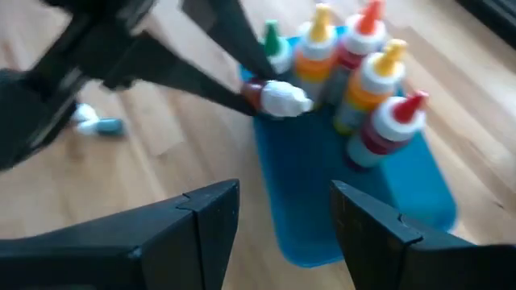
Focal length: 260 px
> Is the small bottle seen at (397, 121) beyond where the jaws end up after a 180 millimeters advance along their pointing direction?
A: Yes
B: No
B: No
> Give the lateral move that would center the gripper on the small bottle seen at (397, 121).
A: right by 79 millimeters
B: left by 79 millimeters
A: right by 79 millimeters
